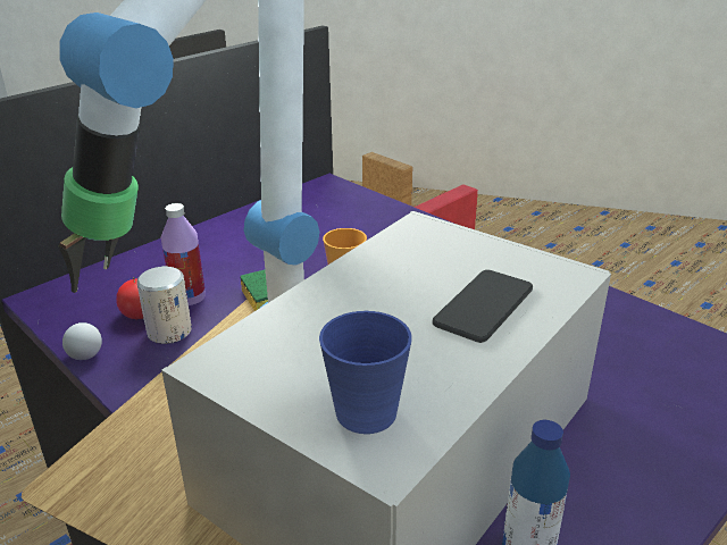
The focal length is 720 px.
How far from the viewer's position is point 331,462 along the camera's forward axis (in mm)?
653

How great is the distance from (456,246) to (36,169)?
0.76m

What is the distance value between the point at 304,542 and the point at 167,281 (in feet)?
1.76

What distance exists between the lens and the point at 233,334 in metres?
0.83

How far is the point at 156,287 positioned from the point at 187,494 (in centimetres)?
36.5

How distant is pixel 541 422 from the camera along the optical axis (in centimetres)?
73.7

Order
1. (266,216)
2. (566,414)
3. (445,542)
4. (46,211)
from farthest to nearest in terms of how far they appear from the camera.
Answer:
(46,211)
(266,216)
(566,414)
(445,542)

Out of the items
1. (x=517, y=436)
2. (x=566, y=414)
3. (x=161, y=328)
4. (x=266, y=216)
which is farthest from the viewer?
(x=161, y=328)

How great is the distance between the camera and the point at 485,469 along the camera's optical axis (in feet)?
2.54

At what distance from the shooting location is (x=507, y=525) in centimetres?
79.4

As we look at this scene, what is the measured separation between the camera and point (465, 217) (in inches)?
97.57

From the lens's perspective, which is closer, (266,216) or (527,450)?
(527,450)

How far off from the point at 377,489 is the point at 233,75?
3.514 ft

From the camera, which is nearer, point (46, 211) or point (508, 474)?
point (508, 474)

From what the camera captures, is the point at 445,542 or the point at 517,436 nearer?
the point at 445,542

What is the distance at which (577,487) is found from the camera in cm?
90.4

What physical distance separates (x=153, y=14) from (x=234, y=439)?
441mm

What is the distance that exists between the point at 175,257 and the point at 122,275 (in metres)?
0.20

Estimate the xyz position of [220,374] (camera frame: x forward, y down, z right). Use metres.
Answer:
(0.764, 0.109, -0.153)

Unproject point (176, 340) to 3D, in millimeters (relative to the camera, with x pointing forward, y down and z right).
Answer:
(1164, 111, -307)

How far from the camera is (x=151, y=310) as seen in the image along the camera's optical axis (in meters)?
1.13

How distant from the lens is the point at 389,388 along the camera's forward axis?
655 mm

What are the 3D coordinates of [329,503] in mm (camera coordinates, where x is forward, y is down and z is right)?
(669, 216, -31)
